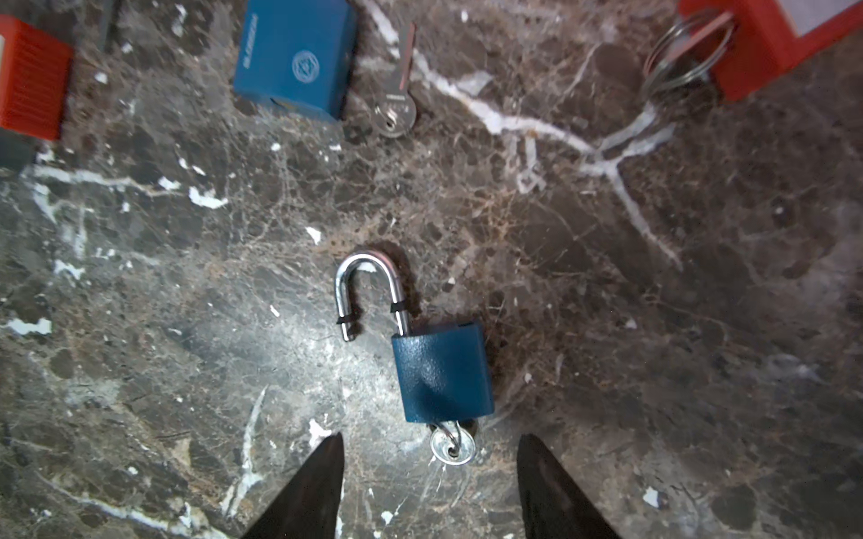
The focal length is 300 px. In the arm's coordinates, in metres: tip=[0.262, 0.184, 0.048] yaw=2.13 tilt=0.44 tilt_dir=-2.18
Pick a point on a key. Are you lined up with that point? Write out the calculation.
Key: pixel (393, 113)
Going straight down, the gripper lands at: (437, 407)
Gap right in the picture ≈ -0.019 m
Gap up in the picture ≈ 0.112 m
Picture right, in the arm's axes = (cos(yaw), sin(yaw)) = (cos(2.13), sin(2.13)) = (-0.531, 0.848)
Picture up, in the arm's axes = (-sin(yaw), cos(yaw)) = (-0.848, -0.531)
Move = gap right × picture right + gap up × picture up = -0.019 × (-0.531, 0.848) + 0.112 × (-0.848, -0.531) = (-0.085, -0.076) m
Target = tip + move = (0.262, 0.184) + (-0.085, -0.076) = (0.177, 0.108) m
Distance to move = √((-0.085)² + (-0.076)²) = 0.114 m
Lined up (within 0.02 m)? 0.114 ≥ 0.02, so no
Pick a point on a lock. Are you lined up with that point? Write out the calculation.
Lock: pixel (442, 364)
Going straight down, the gripper lands at: (437, 407)
Gap right in the picture ≈ 0.002 m
Gap up in the picture ≈ 0.016 m
Picture right, in the arm's axes = (cos(yaw), sin(yaw)) = (cos(2.13), sin(2.13)) = (-0.531, 0.848)
Picture up, in the arm's axes = (-sin(yaw), cos(yaw)) = (-0.848, -0.531)
Move = gap right × picture right + gap up × picture up = 0.002 × (-0.531, 0.848) + 0.016 × (-0.848, -0.531) = (-0.015, -0.007) m
Target = tip + move = (0.262, 0.184) + (-0.015, -0.007) = (0.247, 0.177) m
Distance to move = √((-0.015)² + (-0.007)²) = 0.017 m
Lined up (within 0.02 m)? 0.017 < 0.02, so yes
